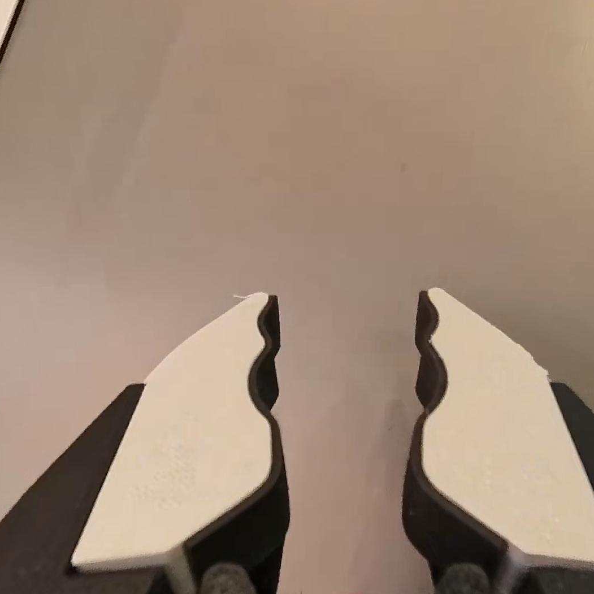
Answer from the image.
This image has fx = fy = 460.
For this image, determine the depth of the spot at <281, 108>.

around 22 cm

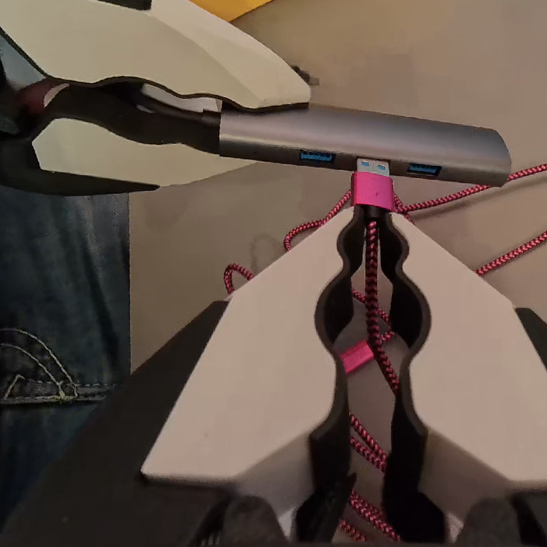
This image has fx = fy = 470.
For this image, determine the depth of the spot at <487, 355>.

around 8 cm

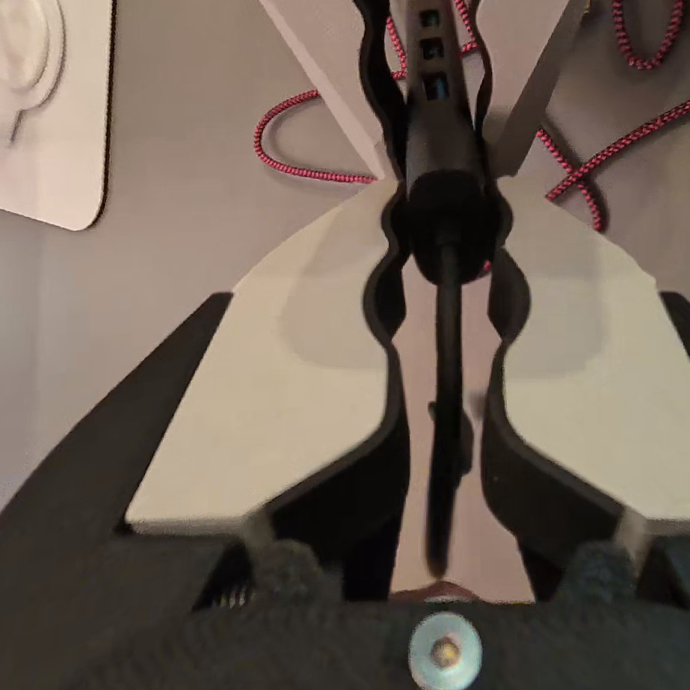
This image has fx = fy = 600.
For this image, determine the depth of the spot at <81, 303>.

around 42 cm

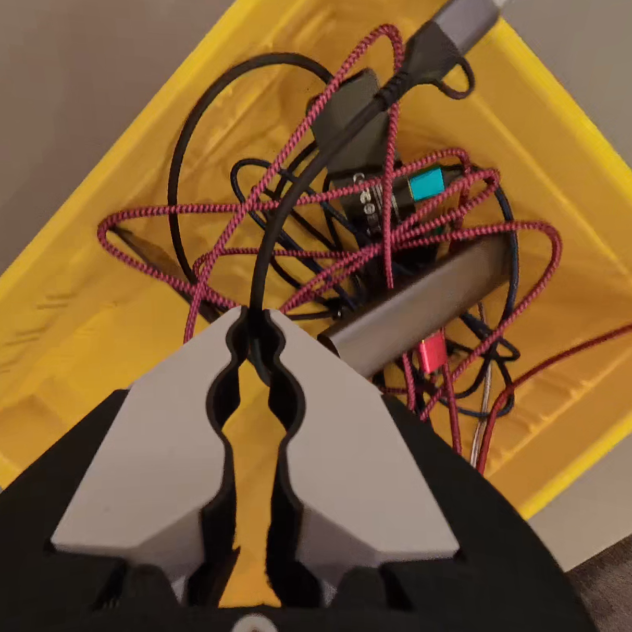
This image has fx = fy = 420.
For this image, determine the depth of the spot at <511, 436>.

around 21 cm

